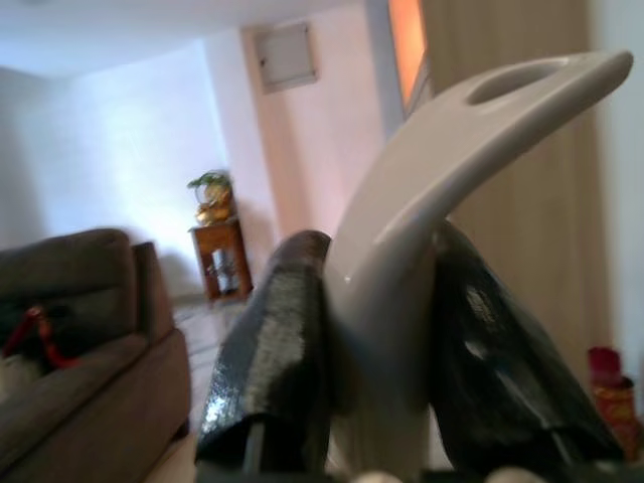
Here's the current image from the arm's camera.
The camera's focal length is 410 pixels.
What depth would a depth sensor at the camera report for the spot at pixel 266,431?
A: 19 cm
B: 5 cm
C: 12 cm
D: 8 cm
D
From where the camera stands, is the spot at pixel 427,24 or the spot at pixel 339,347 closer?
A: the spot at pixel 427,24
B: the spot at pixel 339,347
B
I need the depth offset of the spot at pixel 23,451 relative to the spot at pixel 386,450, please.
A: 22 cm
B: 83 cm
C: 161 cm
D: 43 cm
B
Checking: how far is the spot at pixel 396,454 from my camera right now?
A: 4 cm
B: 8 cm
B
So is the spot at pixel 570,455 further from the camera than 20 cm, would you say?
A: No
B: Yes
A
